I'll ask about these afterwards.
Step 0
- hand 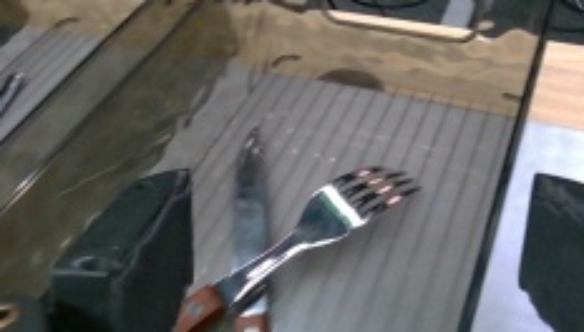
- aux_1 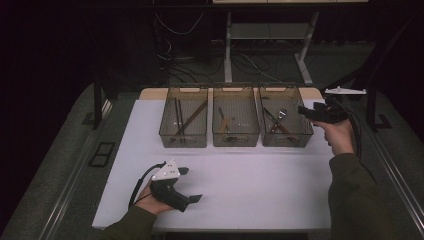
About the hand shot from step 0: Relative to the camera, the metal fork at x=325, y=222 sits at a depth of 238 millimetres.
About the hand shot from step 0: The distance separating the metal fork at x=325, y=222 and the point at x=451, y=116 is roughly 97 millimetres.
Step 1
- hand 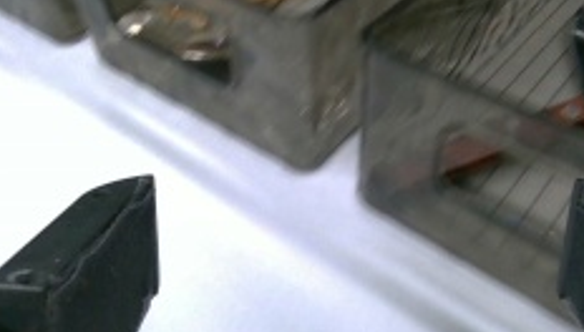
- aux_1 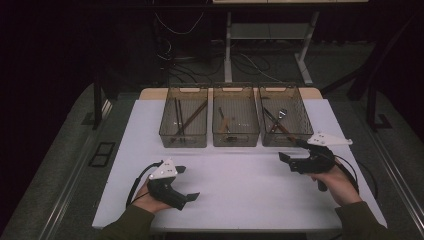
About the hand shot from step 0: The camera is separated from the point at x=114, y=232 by 78 millimetres.
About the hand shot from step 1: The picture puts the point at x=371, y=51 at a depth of 168 millimetres.
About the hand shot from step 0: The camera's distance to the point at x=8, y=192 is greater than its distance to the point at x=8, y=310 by 146 millimetres.
